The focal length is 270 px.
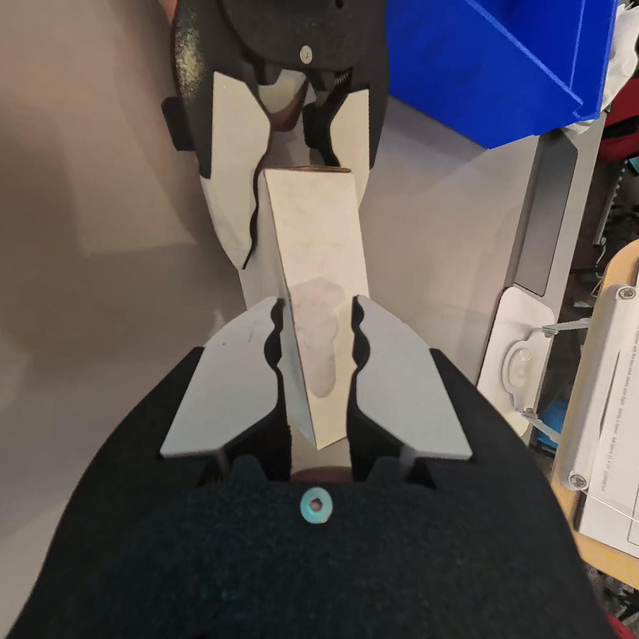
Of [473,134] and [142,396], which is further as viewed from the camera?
[473,134]

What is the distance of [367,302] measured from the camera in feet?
0.39

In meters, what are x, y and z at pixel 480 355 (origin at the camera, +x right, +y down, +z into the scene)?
(0.233, 0.052, 0.389)

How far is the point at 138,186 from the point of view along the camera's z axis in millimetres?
191

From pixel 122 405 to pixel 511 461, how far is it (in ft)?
0.78

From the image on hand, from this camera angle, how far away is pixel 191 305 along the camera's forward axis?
213 mm

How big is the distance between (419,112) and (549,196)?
11.42 inches

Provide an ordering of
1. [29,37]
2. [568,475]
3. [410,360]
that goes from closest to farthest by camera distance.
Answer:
[410,360] → [29,37] → [568,475]

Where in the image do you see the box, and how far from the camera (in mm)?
(318,263), 142 mm

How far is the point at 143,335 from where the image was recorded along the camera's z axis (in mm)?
201

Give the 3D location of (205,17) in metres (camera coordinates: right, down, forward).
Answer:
(-0.043, -0.112, 0.100)

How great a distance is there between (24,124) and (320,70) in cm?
18.3

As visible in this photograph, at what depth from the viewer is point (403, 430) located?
67 mm

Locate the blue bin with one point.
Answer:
(501, 62)

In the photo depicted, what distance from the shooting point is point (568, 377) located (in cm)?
182.8

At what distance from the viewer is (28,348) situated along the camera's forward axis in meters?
0.17

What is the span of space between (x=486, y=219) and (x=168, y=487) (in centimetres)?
43.9

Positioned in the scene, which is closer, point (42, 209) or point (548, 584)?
point (548, 584)

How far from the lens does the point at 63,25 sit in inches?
6.52
